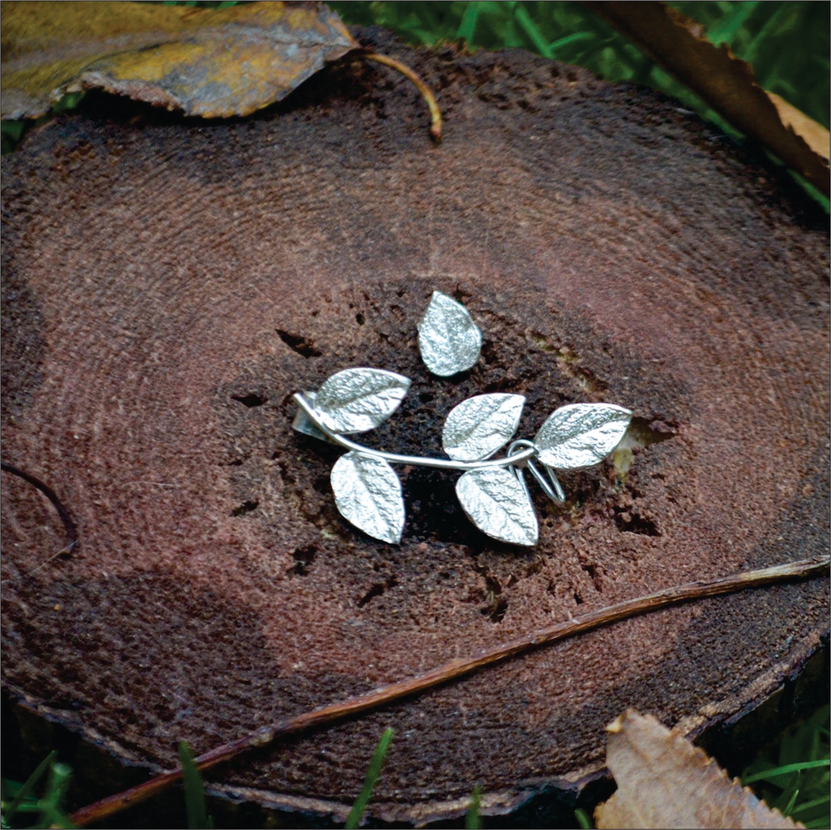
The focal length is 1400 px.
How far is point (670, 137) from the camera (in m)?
0.201
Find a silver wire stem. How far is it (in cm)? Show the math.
Position in the image: (413, 460)
Opposite edges: (296, 402), (558, 484)
Apparent size = √((558 - 296)² + (484 - 402)²) = 275 px
True size ≈ 3.5 cm
Distance = focal length × true size / apparent size = 1400 × 3.5 / 275 = 17.8 cm
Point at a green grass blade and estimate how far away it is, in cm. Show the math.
Position in the image: (532, 31)
Opposite edges: (516, 7), (550, 57)
Apparent size = √((550 - 516)² + (57 - 7)²) = 60 px
True size ≈ 1.1 cm
Distance = focal length × true size / apparent size = 1400 × 1.1 / 60 = 25.7 cm
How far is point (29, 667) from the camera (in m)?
0.163
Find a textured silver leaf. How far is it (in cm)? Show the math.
Position in the image: (360, 399)
Opposite edges: (317, 412), (409, 383)
Apparent size = √((409 - 317)² + (412 - 383)²) = 96 px
True size ≈ 1.2 cm
Distance = focal length × true size / apparent size = 1400 × 1.2 / 96 = 17.5 cm
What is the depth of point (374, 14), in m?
0.250
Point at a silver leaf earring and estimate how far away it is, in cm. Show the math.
Position in the image: (459, 438)
Opposite edges: (293, 423), (609, 453)
Apparent size = √((609 - 293)² + (453 - 423)²) = 317 px
True size ≈ 4.0 cm
Distance = focal length × true size / apparent size = 1400 × 4.0 / 317 = 17.7 cm
